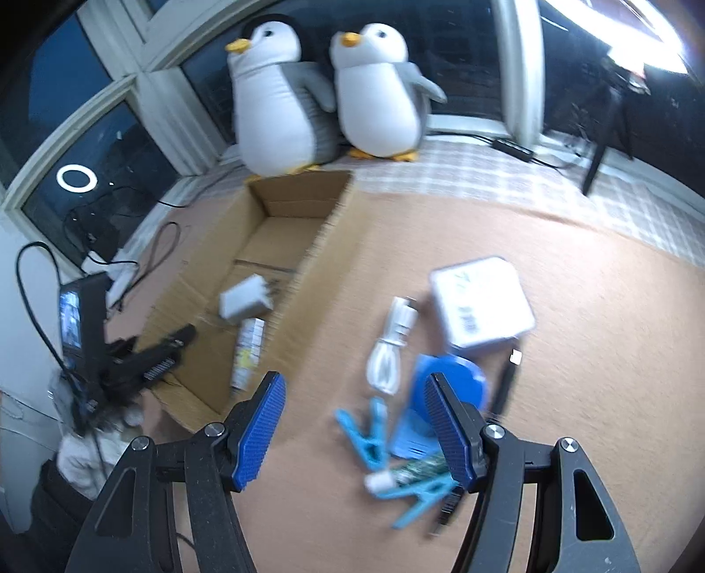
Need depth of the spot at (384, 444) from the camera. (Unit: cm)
17.2 centimeters, roughly.
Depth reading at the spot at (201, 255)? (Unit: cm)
Estimated at 28.1 centimeters.
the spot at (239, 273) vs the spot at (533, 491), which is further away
I think the spot at (239, 273).
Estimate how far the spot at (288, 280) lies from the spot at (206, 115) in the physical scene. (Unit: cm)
About 57.5 centimeters apart.
